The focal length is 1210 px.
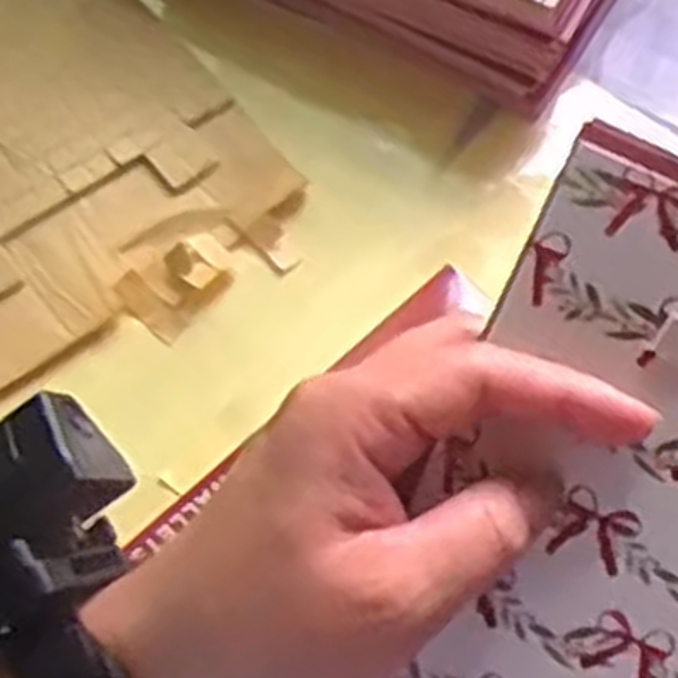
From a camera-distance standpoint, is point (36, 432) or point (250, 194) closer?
point (36, 432)

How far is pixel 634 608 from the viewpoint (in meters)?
0.303

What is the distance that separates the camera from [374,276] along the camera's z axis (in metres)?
0.423

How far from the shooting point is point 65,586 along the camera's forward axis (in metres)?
0.289

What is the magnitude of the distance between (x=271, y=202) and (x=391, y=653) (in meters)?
0.202

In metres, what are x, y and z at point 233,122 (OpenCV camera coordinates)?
(-0.039, -0.081, 0.448)

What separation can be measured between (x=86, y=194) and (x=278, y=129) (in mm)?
74

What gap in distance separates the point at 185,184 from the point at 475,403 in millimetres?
189

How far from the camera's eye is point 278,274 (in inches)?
16.69

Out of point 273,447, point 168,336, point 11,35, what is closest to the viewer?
point 273,447

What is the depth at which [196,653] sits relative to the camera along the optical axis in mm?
271

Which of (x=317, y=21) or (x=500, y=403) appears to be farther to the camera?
(x=317, y=21)

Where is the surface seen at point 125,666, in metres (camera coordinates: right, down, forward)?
(-0.048, 0.074, 0.278)

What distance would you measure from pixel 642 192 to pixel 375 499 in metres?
0.099

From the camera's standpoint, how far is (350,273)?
0.424m

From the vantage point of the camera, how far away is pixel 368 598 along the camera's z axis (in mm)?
267

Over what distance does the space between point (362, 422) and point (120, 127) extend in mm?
211

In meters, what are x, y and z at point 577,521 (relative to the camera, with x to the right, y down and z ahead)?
(0.060, 0.046, 0.304)

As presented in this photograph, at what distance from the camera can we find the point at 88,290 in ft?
1.351

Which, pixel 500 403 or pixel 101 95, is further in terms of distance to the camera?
pixel 101 95

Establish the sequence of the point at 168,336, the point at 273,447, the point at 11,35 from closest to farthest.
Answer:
the point at 273,447 → the point at 168,336 → the point at 11,35

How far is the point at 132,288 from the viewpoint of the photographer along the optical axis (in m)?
0.416
